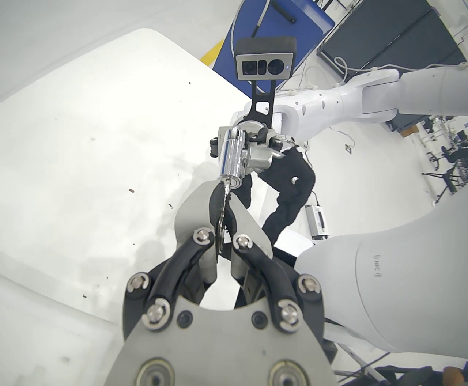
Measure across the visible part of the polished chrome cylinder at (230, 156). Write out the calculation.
Actual span ~ 1.8 cm
Edge pixels: (219, 156), (242, 158)
Span in the image = sqrt((242 - 219)**2 + (158 - 156)**2) = 23 px
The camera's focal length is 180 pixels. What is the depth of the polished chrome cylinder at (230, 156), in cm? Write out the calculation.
Distance = focal length * actual span / span in the image = 180 * 1.8 / 23 = 14.1 cm
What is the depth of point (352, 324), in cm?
29.2
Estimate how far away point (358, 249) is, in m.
0.324
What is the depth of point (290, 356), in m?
0.049
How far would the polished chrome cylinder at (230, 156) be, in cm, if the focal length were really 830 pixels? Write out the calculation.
Distance = focal length * actual span / span in the image = 830 * 1.8 / 23 = 65.0 cm
